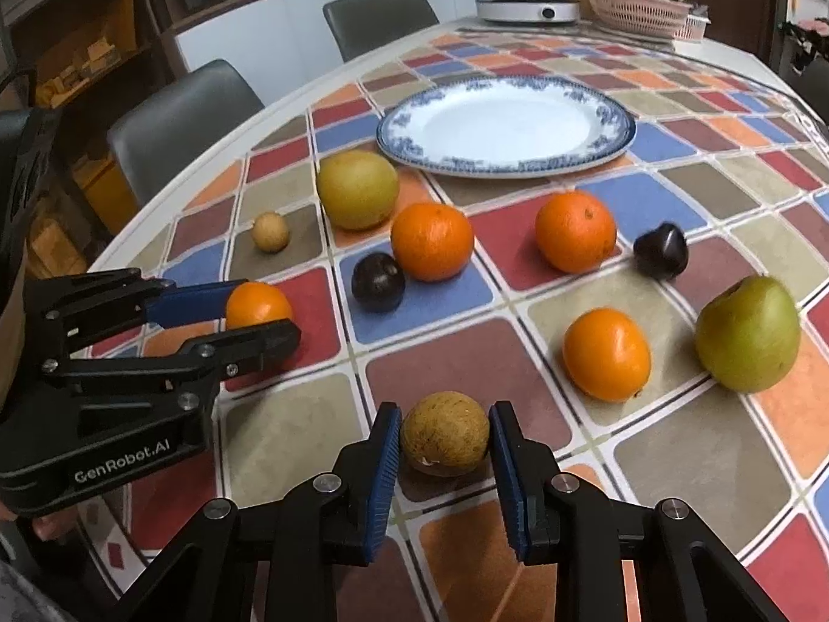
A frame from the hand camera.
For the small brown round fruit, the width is 2.7 cm.
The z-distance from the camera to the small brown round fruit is 10.5 cm.
